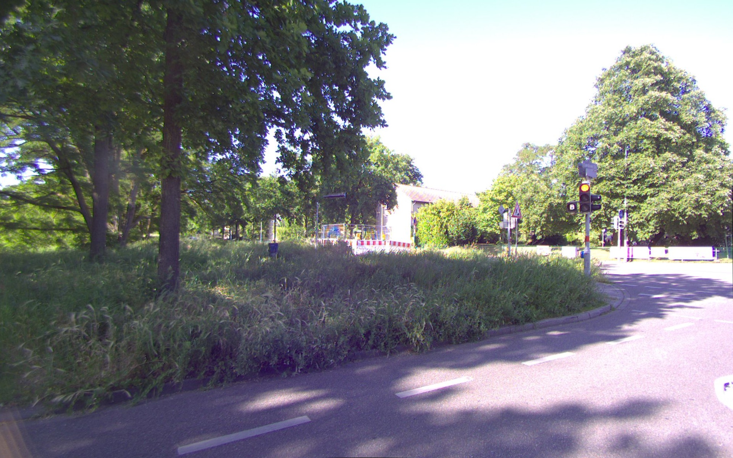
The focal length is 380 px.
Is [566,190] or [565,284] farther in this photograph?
[566,190]

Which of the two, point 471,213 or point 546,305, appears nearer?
point 546,305

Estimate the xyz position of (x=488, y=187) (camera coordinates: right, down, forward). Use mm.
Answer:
(12889, -4590, 40795)

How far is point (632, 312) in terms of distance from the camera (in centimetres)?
785

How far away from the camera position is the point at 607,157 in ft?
94.6

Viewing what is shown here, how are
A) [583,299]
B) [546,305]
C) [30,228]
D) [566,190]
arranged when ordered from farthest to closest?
[566,190]
[30,228]
[583,299]
[546,305]

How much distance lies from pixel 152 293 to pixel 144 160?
1.82 metres

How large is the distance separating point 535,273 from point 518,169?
5371 centimetres

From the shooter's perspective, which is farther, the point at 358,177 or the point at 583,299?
the point at 358,177

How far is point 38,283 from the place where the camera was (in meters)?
5.09

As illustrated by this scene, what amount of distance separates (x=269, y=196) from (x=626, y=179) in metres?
33.2

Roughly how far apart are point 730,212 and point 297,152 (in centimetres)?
3085

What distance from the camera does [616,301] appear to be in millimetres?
9309

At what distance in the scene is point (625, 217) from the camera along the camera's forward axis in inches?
1133

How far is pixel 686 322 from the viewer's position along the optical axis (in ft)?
22.1

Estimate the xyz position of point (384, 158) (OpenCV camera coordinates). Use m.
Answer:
(1.32, -6.13, 32.54)

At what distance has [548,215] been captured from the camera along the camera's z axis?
3191 centimetres

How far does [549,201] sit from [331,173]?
30662 millimetres

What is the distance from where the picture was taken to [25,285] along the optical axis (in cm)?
509

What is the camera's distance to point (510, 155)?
59.1 meters

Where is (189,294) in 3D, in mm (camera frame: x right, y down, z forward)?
(-2982, 997, 6235)

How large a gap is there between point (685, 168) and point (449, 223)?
24400 mm

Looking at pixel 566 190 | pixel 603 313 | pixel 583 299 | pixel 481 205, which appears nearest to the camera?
pixel 603 313
